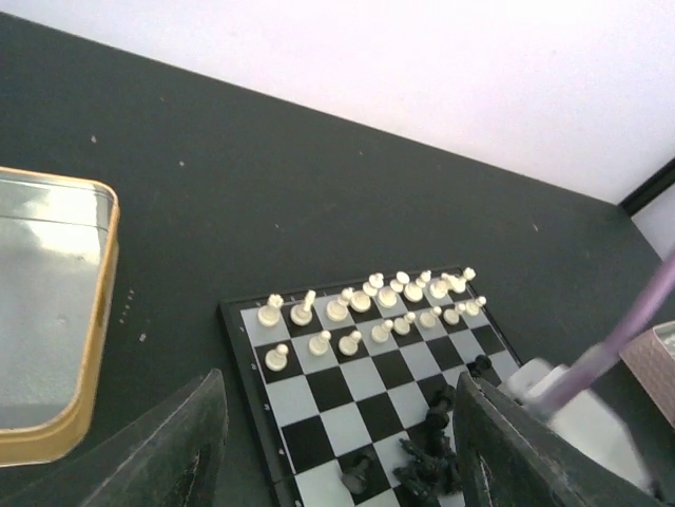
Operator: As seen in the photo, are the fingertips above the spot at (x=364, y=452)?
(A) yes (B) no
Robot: A
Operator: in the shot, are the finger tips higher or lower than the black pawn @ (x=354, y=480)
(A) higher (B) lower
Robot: A
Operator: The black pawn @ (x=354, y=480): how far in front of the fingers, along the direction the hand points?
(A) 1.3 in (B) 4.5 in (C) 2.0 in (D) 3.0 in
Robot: B
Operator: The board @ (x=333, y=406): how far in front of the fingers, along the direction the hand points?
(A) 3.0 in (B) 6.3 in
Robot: B
